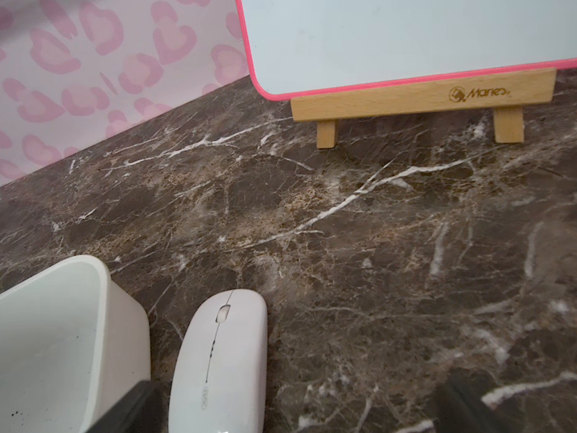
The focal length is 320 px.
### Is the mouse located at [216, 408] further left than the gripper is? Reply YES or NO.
YES

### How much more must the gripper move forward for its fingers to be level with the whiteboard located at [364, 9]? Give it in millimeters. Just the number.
227

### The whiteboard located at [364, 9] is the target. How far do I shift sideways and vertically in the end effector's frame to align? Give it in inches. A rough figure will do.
2 right / 4 up

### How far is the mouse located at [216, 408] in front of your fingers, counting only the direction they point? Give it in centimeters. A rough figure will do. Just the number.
5

